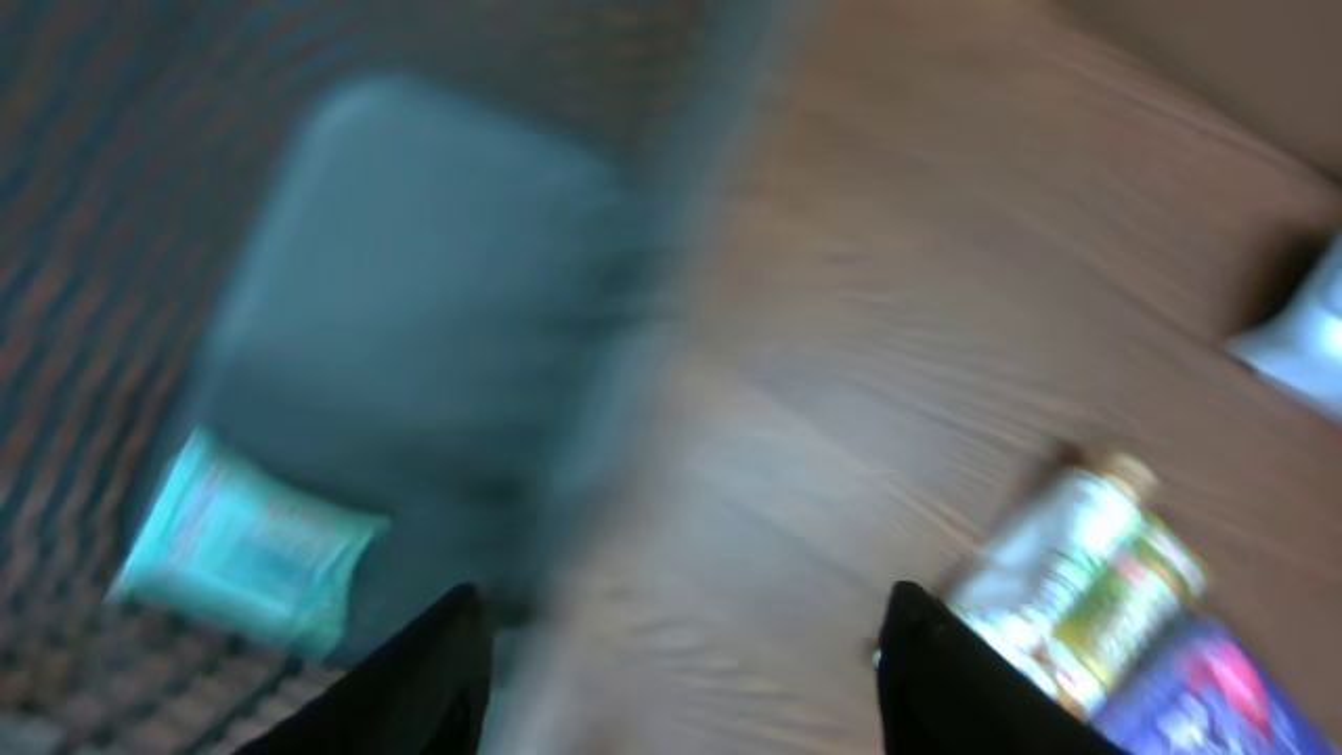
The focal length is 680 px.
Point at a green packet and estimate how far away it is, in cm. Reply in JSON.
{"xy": [248, 548], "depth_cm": 41.5}
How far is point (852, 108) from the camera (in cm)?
49.7
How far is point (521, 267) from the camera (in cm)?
44.0
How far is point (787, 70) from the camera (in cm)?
49.6
